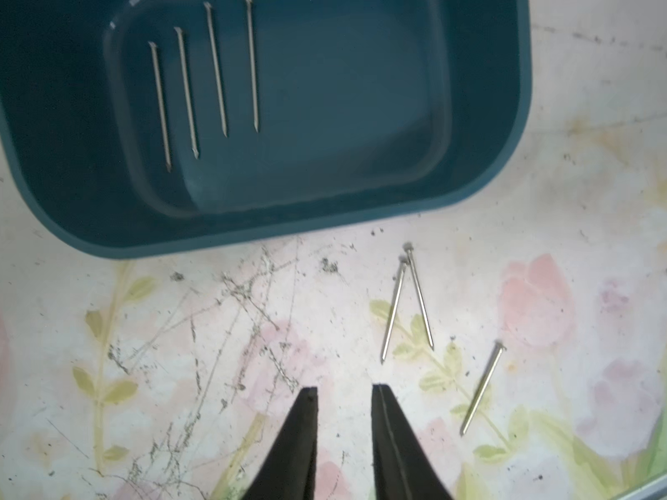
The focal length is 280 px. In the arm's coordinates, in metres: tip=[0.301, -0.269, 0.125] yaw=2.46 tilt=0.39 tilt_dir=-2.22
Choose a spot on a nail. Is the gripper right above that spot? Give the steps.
Nail: pixel (498, 349)
Where the gripper would land: (348, 305)
Gap right in the image ≈ 0.112 m
Gap up in the image ≈ -0.032 m
Image right, in the arm's axes = (cos(yaw), sin(yaw)) = (cos(2.46), sin(2.46)) = (-0.777, 0.630)
Image up, in the arm's axes = (-sin(yaw), cos(yaw)) = (-0.630, -0.777)
Move = gap right × image right + gap up × image up = 0.112 × (-0.777, 0.630) + (-0.032) × (-0.630, -0.777) = (-0.067, 0.095) m
New position = tip + move = (0.301, -0.269) + (-0.067, 0.095) = (0.234, -0.174) m
Distance to move = √((-0.067)² + 0.095²) = 0.116 m
Lined up (within 0.02 m)? 0.116 ≥ 0.02, so no
